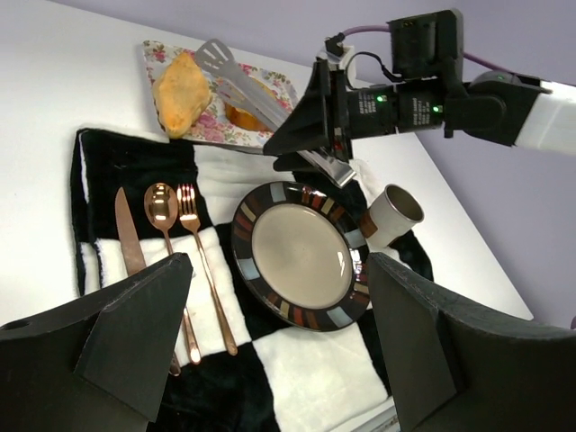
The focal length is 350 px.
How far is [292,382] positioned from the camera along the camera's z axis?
0.381 m

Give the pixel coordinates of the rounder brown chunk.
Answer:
(245, 117)

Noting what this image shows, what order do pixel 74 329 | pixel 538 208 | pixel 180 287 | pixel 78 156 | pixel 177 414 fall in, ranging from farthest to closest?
pixel 538 208 > pixel 78 156 > pixel 177 414 > pixel 180 287 > pixel 74 329

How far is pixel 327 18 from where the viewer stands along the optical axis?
2.450 ft

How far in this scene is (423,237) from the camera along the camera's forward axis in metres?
0.682

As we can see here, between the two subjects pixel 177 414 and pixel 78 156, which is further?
pixel 78 156

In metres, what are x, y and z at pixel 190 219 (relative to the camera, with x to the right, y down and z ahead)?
(-0.122, -0.002, 0.429)

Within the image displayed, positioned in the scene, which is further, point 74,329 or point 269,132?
point 269,132

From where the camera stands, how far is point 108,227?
36.7 centimetres

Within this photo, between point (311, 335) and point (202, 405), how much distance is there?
0.492 feet

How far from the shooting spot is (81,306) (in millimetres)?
87

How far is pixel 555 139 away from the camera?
325mm

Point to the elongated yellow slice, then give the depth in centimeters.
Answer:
(180,90), 48.6 centimeters

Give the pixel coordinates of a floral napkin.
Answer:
[270, 85]

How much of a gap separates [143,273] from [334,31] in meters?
0.812

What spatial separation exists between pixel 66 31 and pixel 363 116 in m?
0.453

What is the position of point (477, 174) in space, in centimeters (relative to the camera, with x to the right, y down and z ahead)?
(44.3, -11.1, 82.8)

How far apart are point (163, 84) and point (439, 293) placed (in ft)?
1.609

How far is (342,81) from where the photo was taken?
0.390m

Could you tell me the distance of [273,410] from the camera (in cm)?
35.4
